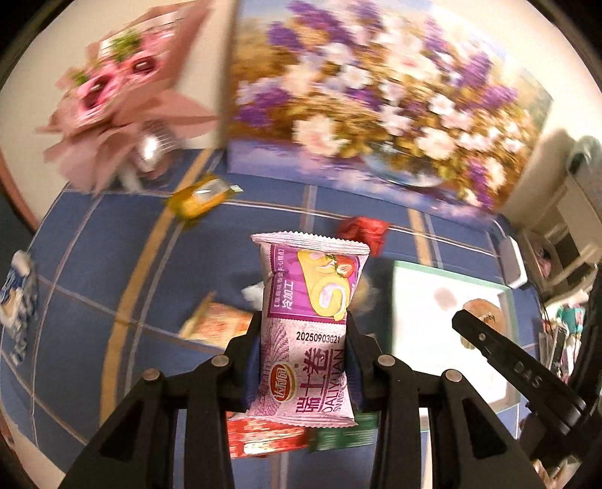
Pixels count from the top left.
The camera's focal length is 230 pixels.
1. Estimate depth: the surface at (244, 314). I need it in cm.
Approx. 24.0 cm.
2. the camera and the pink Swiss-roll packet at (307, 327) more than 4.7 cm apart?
Yes.
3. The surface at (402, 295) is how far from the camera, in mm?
Approx. 307 mm.
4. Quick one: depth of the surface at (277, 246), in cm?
Approx. 10.6 cm.
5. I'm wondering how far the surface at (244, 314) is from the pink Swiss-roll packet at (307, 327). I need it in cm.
Approx. 16.4 cm.
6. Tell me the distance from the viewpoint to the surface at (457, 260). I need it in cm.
Approx. 36.4 cm.
